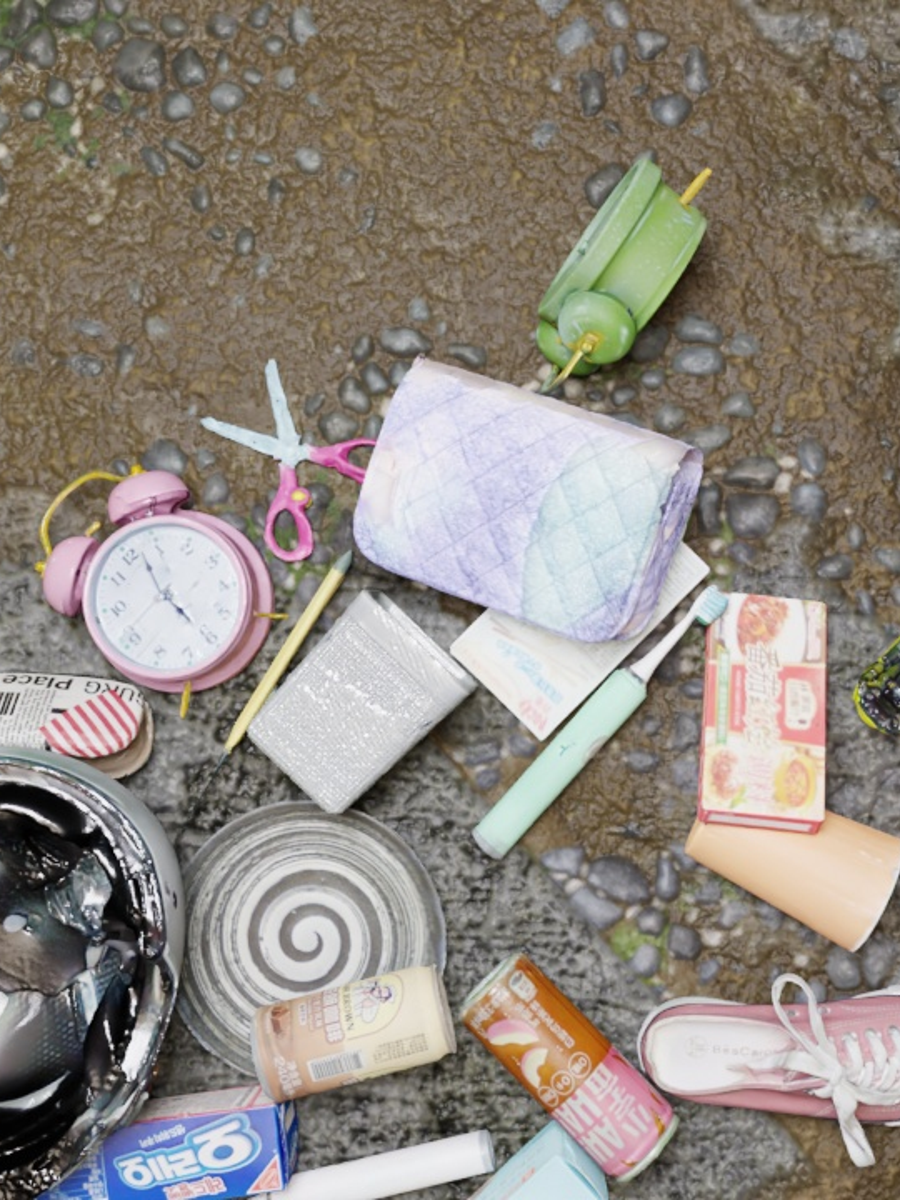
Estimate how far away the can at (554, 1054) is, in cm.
95.7
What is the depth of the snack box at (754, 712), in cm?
95.8
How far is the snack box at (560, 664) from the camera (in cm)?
98.6
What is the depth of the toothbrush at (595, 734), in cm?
97.4
